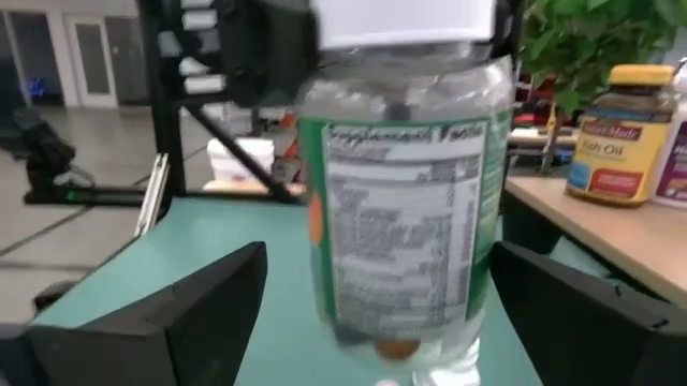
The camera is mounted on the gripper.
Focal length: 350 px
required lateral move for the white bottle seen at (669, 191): right
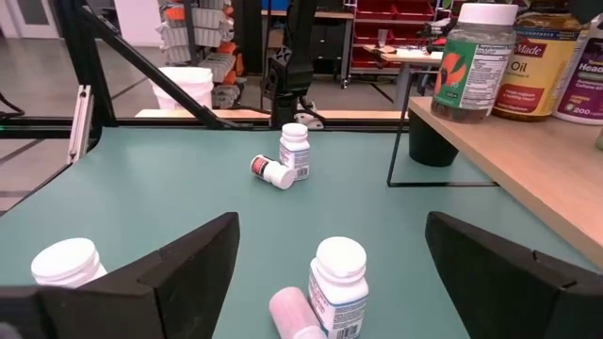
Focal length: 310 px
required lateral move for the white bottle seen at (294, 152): left
